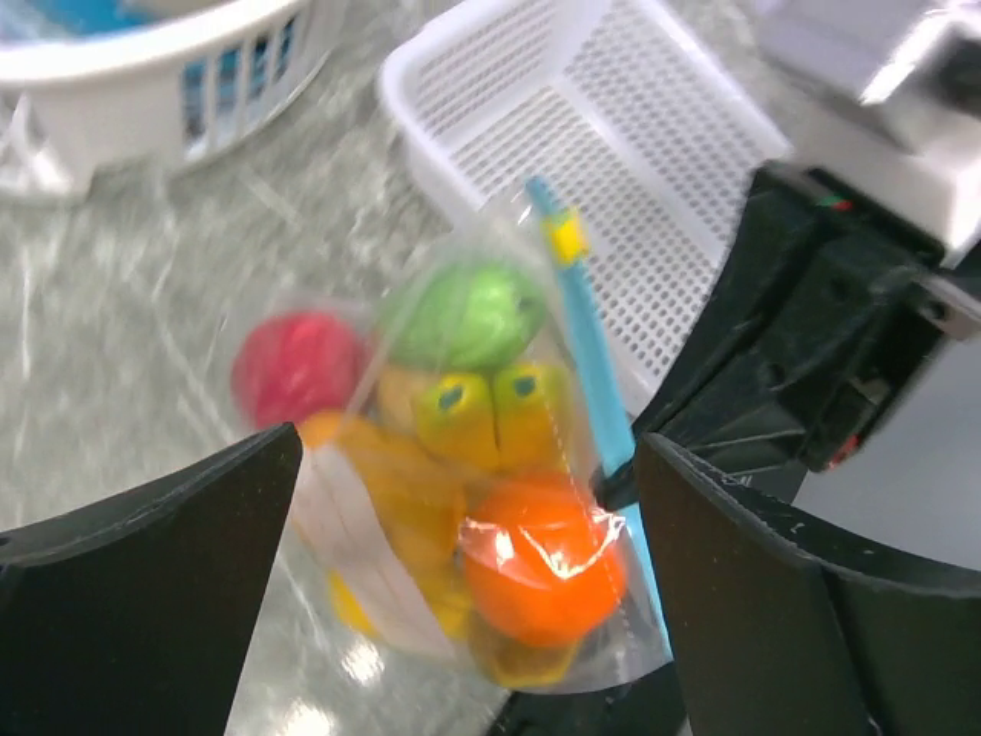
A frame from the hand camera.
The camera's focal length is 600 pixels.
The lateral correction needed for the orange at column 543, row 558 is to the right.
The approach-axis offset between the TCP and the orange at column 543, row 558 is 16 millimetres.
